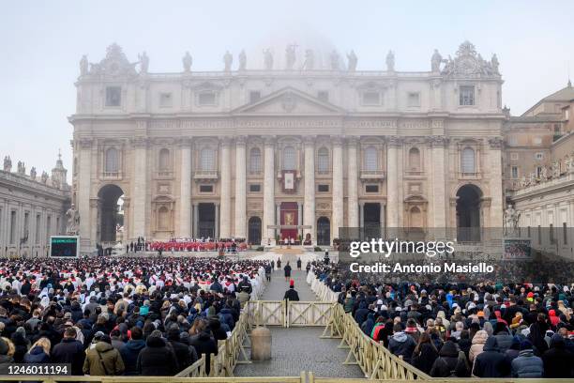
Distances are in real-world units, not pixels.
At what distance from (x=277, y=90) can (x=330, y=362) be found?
6326 cm

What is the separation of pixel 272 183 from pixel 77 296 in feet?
193

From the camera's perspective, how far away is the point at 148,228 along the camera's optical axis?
258 feet

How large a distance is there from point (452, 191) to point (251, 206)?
27.1 metres

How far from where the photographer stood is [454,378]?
26.6 feet

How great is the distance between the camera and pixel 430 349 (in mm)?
11109

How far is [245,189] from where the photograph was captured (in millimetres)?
78062

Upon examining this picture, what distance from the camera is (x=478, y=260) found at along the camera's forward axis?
35125mm

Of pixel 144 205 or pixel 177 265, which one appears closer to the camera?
pixel 177 265

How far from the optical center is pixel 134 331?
35.9ft

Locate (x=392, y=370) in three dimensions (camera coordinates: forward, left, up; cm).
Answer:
(1141, -205, -347)

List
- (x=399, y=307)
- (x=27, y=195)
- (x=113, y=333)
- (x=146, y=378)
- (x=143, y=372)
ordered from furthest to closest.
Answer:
1. (x=27, y=195)
2. (x=399, y=307)
3. (x=113, y=333)
4. (x=143, y=372)
5. (x=146, y=378)

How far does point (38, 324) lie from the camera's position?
13.7 metres

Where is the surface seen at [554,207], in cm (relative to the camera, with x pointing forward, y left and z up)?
(6022, -2746, -168)

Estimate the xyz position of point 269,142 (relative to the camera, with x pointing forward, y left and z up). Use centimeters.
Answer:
(7775, 230, 652)

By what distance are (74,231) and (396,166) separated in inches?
1639

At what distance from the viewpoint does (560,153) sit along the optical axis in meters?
78.1

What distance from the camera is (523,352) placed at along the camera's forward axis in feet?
33.3

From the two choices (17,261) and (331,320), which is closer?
(331,320)

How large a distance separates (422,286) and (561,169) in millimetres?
59627

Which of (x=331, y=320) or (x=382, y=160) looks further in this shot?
(x=382, y=160)

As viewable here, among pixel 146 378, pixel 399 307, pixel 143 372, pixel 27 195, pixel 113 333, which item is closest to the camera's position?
pixel 146 378

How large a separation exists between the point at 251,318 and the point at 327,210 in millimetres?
56448
